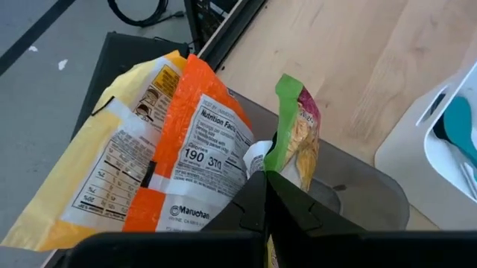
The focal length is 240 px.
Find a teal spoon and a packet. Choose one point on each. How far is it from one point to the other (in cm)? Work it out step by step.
Teal spoon: pixel (457, 112), depth ~ 25.8 cm
Packet: pixel (77, 208), depth ~ 11.0 cm
Offset across the image ~ 31.5 cm
Depth offset = 25.8 - 11.0 = 14.8 cm
Distance = sqrt(offset across the image**2 + depth offset**2) = sqrt(31.5**2 + 14.8**2) = 34.8 cm
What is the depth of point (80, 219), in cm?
11.2
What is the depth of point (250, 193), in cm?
8.1
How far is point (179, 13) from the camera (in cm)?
124.1
